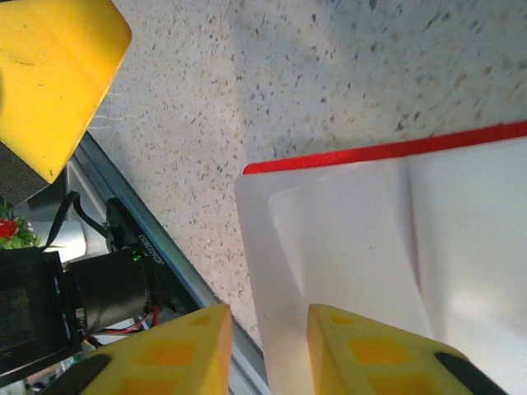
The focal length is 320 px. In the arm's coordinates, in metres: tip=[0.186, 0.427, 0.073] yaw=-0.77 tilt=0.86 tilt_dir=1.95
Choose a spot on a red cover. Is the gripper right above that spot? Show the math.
Red cover: pixel (513, 131)
Spot straight below the gripper: (375, 268)
Gap right in the image: about 0.043 m
Gap up in the image: about 0.053 m
Image right, in the arm's axes = (cos(yaw), sin(yaw)) = (cos(-0.77), sin(-0.77)) = (0.718, -0.696)
Image up, in the arm's axes = (-sin(yaw), cos(yaw)) = (0.696, 0.718)
Move = gap right * image right + gap up * image up = 0.043 * (0.718, -0.696) + 0.053 * (0.696, 0.718) = (0.068, 0.008) m
Goal = tip + move = (0.186, 0.427) + (0.068, 0.008) = (0.254, 0.435) m
Distance to move = sqrt(0.068^2 + 0.008^2) = 0.068 m
Lined up (within 0.02 m)? 0.068 >= 0.02, so no
